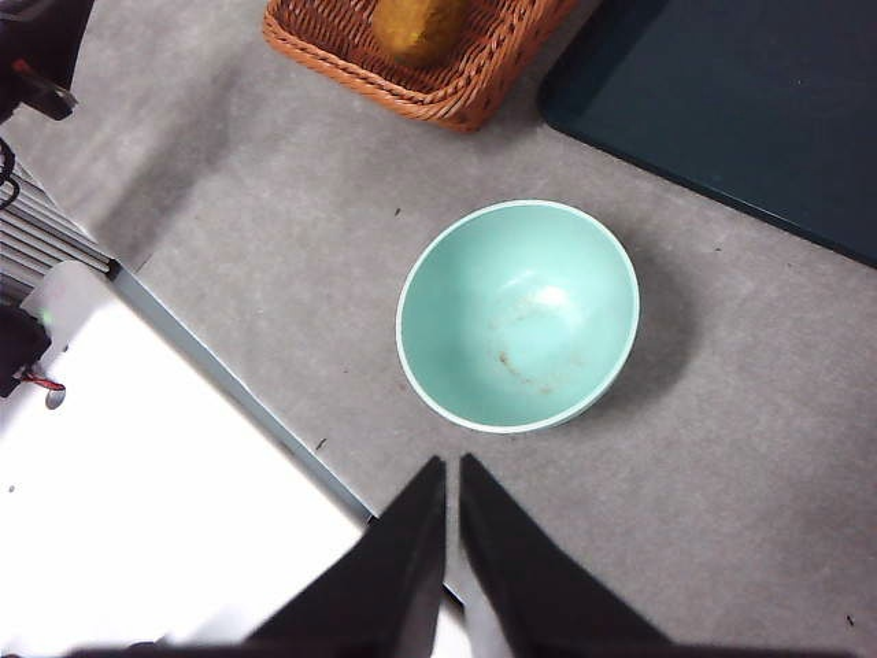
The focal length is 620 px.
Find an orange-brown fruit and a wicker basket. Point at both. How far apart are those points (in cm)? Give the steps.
Orange-brown fruit: pixel (418, 23), depth ≈ 40.0 cm
Wicker basket: pixel (413, 74), depth ≈ 43.7 cm
Offset across the image ≈ 1.8 cm
Depth offset = 43.7 - 40.0 = 3.7 cm
Total distance = √(offset across the image² + depth offset²) = √(1.8² + 3.7²) = 4.1 cm
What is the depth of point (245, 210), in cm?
46.0
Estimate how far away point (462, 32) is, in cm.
43.4
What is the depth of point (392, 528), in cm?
9.1
